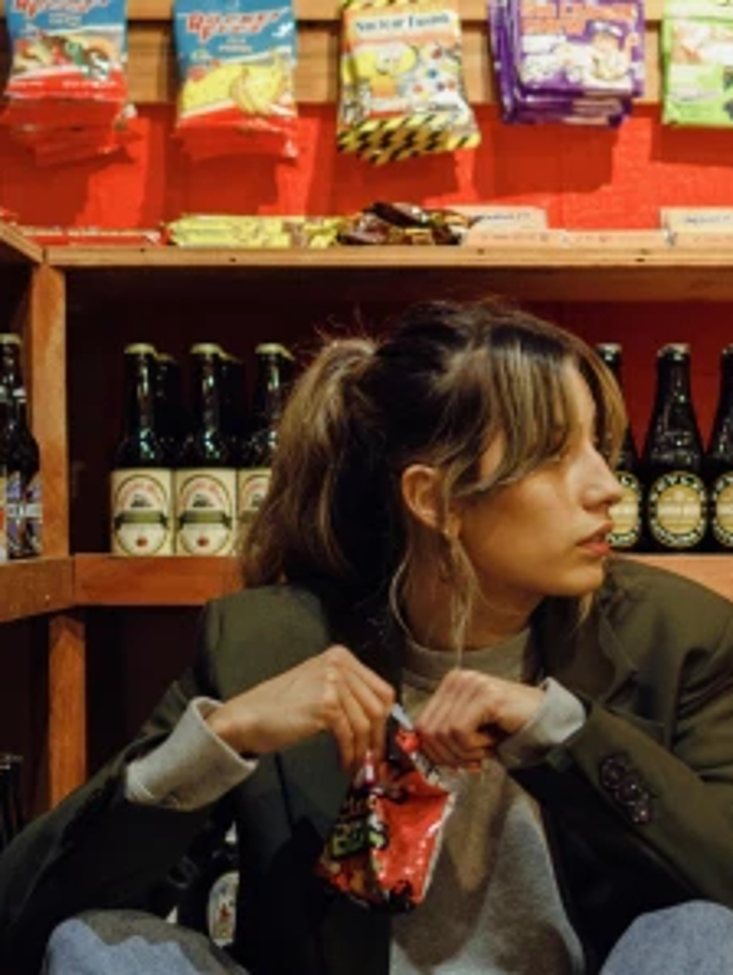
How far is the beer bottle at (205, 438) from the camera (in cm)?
284.4
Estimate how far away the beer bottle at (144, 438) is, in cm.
282.8
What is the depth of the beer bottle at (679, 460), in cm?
293.4
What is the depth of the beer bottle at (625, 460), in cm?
290.4
